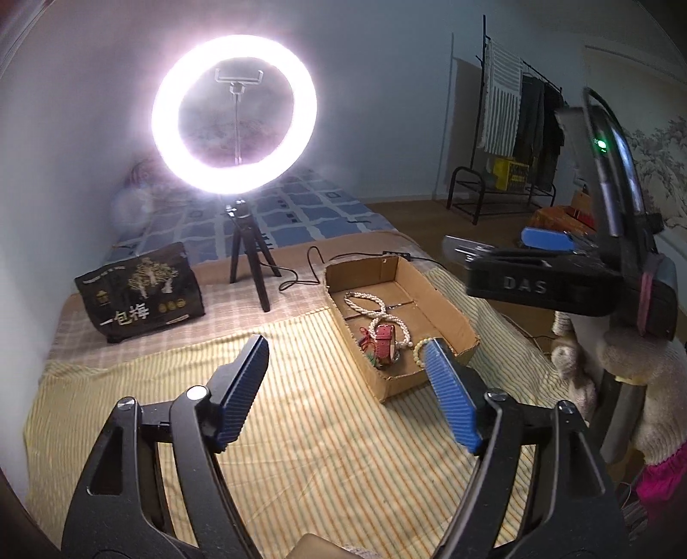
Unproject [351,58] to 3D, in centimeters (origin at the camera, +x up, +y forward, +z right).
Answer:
(142.6, 135.7, 5.3)

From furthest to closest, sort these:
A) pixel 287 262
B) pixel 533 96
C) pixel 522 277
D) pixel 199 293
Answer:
pixel 533 96 > pixel 287 262 > pixel 199 293 > pixel 522 277

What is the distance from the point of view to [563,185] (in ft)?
7.193

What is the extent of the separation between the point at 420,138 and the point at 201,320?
6.695 ft

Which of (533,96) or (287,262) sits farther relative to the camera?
(533,96)

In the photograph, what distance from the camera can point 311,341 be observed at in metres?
0.418

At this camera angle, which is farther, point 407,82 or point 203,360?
point 407,82

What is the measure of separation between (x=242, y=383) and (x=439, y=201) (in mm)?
2384

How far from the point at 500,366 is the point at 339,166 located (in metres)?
1.702

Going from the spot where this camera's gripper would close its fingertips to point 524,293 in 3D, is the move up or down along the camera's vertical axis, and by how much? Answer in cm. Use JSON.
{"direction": "up", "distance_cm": 2.5}

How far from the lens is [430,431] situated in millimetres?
288

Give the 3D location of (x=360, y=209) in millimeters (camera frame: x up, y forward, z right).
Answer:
(234, 992, 61)

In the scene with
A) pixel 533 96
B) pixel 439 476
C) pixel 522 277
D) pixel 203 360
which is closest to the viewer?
pixel 522 277

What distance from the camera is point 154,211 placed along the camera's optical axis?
0.944m

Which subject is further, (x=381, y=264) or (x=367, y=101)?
(x=367, y=101)

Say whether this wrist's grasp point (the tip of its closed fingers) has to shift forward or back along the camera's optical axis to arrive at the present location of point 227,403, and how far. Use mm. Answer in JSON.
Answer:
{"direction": "back", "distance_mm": 52}

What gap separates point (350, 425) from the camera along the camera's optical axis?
296mm

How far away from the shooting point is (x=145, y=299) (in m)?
0.371

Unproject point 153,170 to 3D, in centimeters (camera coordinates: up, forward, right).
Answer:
(42.6, 85.2, -80.7)

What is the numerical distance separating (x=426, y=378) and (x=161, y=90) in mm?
535

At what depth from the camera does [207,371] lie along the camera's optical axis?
344mm

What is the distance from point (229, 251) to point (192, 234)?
0.683ft

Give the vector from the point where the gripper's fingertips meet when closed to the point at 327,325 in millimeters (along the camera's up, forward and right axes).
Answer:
(-59, 318, -28)

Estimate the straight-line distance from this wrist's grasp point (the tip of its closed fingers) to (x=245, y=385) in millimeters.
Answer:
54

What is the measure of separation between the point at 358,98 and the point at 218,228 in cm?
138.4

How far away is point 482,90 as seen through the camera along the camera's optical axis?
4.579ft

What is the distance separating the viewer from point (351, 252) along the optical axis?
0.673 metres
